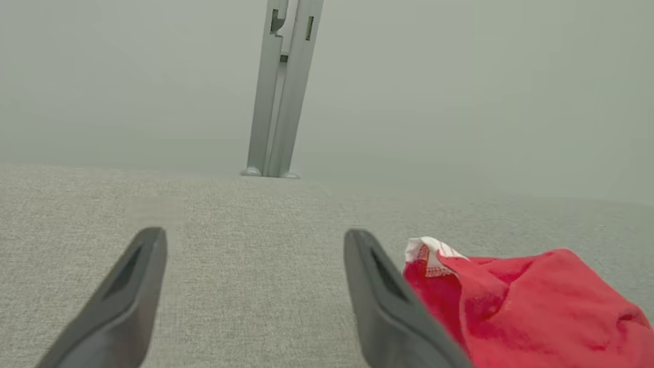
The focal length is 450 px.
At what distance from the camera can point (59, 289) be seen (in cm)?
24.0

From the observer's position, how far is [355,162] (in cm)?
82.0

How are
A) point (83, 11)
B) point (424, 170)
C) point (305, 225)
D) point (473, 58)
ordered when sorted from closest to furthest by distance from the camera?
1. point (305, 225)
2. point (83, 11)
3. point (473, 58)
4. point (424, 170)

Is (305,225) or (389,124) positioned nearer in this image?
(305,225)

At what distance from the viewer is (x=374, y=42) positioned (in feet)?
2.404

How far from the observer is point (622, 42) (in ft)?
2.796

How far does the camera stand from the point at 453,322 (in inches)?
9.27

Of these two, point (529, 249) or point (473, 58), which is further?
point (473, 58)

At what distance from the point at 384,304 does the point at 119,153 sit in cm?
71.1

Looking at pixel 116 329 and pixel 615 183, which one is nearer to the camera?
pixel 116 329

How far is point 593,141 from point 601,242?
52.2 centimetres

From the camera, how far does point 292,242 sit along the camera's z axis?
34.6cm

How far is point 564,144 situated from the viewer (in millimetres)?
918

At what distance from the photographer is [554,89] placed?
859mm

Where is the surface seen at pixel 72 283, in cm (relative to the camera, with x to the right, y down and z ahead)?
(-15.7, 6.1, 24.8)

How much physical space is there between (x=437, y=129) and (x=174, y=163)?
0.462 metres

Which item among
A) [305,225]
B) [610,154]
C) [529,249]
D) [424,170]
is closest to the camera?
[305,225]

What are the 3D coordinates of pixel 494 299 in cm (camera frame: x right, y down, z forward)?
(8.5, 6.0, 24.3)

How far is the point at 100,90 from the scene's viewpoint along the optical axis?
2.119 feet

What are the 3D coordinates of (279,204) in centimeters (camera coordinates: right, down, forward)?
(-4.3, 1.8, 40.2)

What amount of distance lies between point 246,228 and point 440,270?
6.24 inches

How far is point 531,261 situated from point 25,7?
0.676 m

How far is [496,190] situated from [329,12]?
1.569 feet
